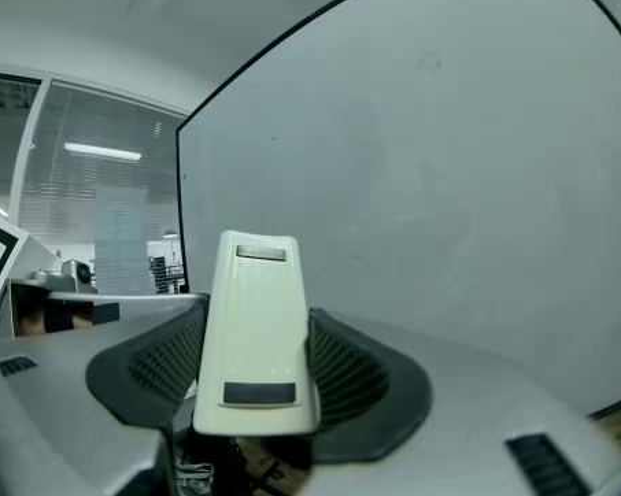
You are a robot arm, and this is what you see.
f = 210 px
point column 221, row 59 distance to camera: 158.1 cm.
the cream plastic block eraser located at column 250, row 300 z-depth: 10.0 cm.
range to point column 398, row 229: 31.3 cm.
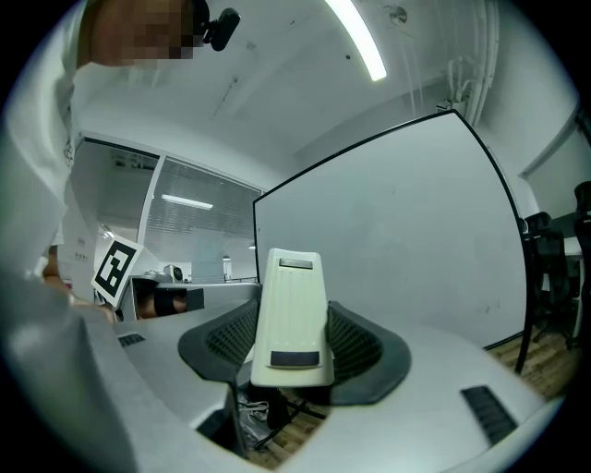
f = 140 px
the whiteboard located at column 388, row 240 distance to camera: 42.9 cm.
point column 388, row 192 z-depth: 44.4 cm.
range to point column 400, row 306: 37.4 cm.
